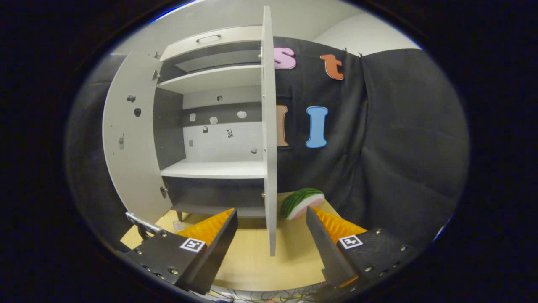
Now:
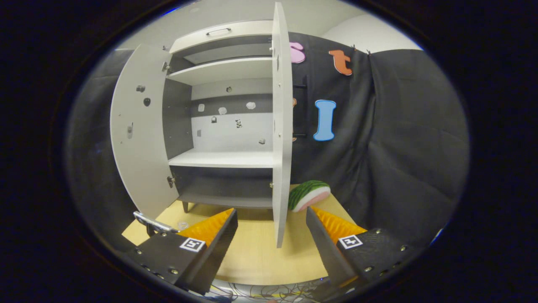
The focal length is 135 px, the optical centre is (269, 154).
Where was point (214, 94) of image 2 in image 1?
[205, 103]
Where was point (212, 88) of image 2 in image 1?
[202, 97]
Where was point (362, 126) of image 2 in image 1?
[355, 132]
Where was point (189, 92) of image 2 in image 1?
[180, 101]
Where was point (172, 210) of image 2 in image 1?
[167, 219]
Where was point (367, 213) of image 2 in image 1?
[363, 217]
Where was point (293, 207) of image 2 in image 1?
[287, 215]
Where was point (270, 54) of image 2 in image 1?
[259, 62]
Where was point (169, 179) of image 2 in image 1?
[162, 189]
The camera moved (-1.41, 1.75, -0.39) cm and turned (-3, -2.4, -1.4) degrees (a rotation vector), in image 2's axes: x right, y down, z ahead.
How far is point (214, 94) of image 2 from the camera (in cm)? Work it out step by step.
Match in image 1: (205, 103)
Lens distortion: too large to triangulate
Depth ≈ 66.5 cm
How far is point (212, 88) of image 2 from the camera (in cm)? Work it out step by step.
Match in image 1: (202, 97)
Lens distortion: too large to triangulate
Depth ≈ 64.9 cm
